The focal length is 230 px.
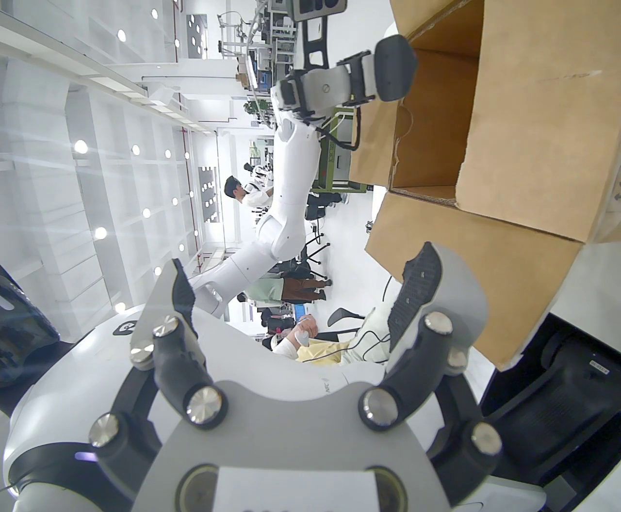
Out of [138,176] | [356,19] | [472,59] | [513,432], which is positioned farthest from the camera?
[138,176]

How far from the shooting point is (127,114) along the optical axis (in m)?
4.785

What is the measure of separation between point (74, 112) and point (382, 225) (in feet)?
19.175

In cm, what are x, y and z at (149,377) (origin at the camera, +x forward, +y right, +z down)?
(7.1, -4.8, 4.1)

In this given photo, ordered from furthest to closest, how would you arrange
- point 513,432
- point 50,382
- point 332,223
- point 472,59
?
point 332,223 → point 513,432 → point 472,59 → point 50,382

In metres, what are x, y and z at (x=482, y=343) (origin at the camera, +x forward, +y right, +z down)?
(0.205, 0.172, 0.089)

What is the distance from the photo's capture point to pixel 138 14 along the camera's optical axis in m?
4.278

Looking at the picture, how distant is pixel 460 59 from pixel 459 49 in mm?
29

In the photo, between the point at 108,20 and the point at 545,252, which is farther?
the point at 108,20

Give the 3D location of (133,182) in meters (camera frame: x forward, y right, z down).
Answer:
(4.970, -3.656, -1.453)

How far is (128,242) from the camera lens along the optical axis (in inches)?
191.98

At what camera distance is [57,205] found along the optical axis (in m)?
3.657

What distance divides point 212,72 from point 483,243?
6773mm

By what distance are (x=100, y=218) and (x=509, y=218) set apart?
5946 millimetres

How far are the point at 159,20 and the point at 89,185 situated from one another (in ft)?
13.566

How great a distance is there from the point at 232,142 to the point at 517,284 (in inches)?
283.53

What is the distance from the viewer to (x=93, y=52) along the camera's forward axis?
364.4cm

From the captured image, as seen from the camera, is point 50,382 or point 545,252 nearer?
point 545,252

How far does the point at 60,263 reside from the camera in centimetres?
374.4

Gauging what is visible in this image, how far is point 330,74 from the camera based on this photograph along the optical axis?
0.256 metres

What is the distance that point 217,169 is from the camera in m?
6.577

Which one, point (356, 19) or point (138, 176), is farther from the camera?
point (138, 176)

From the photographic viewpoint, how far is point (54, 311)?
12.026 ft
